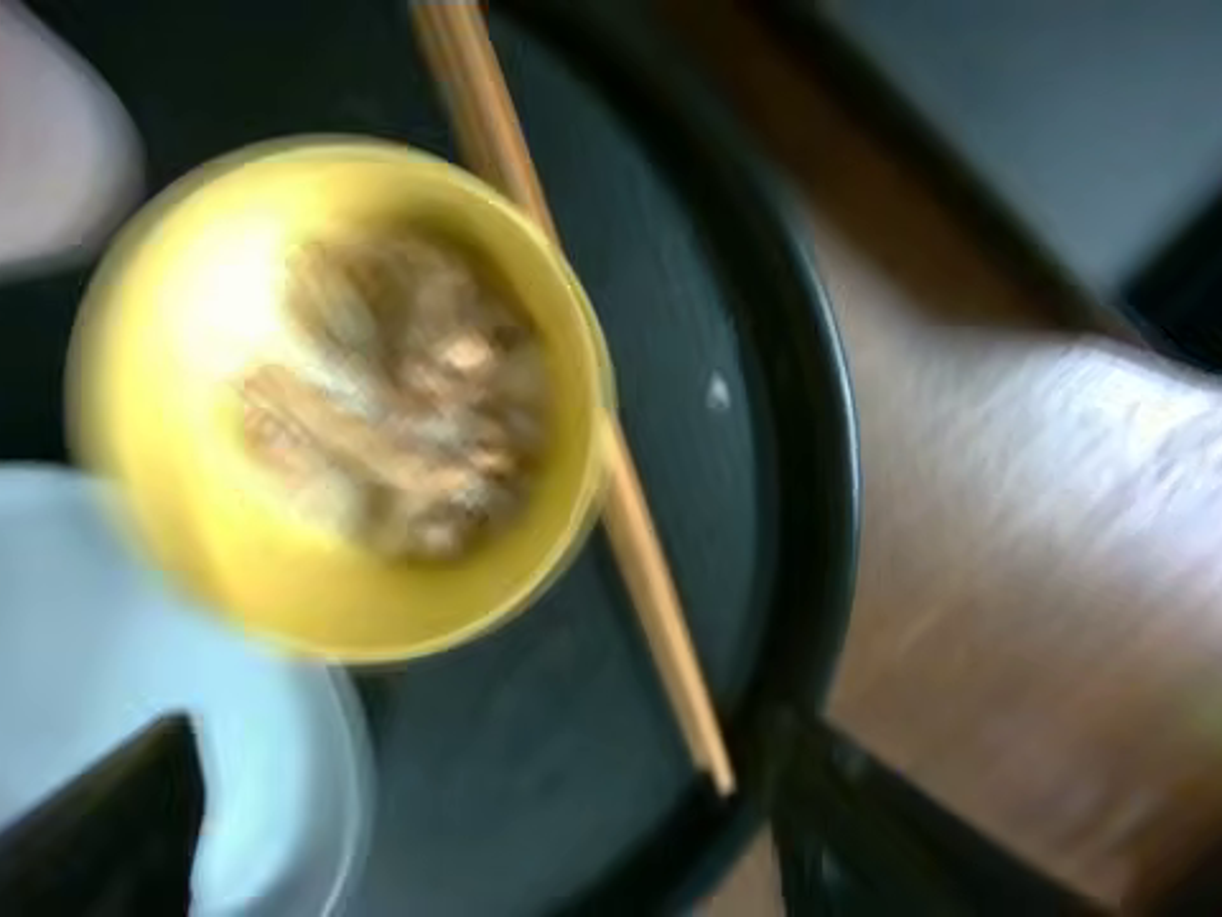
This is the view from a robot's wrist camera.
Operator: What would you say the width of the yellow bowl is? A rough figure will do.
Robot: 152 millimeters
